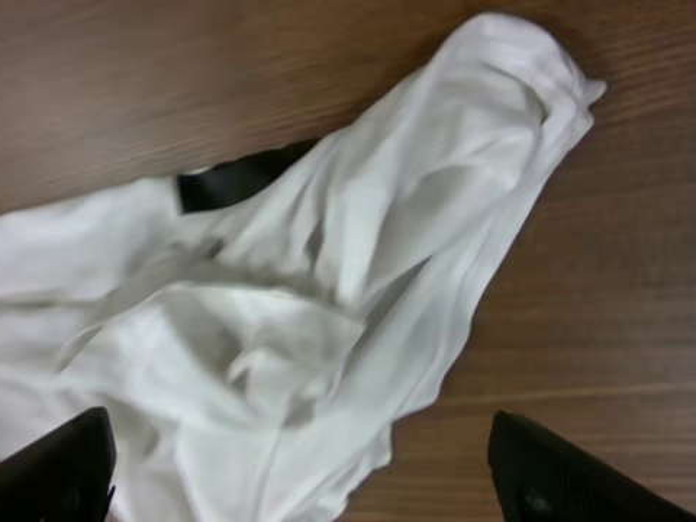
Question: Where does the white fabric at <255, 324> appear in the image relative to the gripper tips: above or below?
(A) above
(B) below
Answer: A

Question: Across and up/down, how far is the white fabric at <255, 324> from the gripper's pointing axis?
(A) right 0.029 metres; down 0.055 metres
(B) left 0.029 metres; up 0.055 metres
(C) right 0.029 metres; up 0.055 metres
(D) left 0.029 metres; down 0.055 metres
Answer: D

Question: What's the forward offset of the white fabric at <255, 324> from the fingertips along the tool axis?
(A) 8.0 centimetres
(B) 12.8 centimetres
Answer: B

